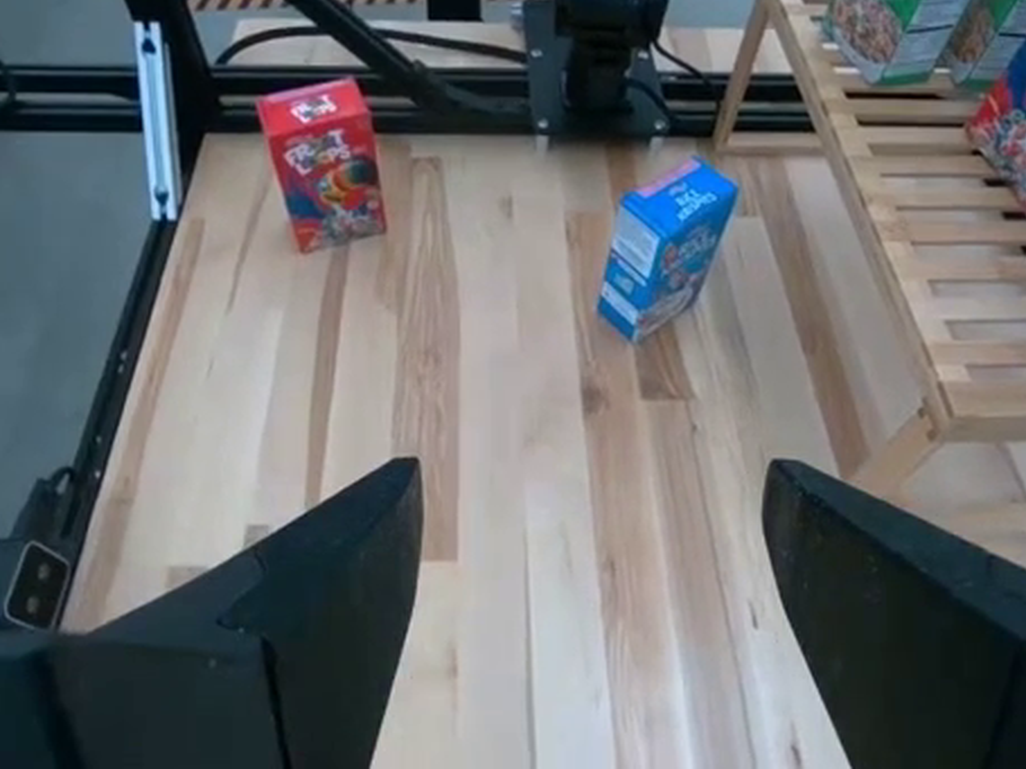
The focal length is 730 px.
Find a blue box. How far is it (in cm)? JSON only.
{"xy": [673, 215], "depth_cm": 47.2}
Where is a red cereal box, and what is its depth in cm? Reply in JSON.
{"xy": [312, 116], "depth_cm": 51.1}
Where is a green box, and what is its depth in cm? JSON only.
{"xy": [1013, 14], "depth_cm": 43.3}
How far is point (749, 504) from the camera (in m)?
0.50
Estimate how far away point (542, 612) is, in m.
0.45
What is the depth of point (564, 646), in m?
0.44
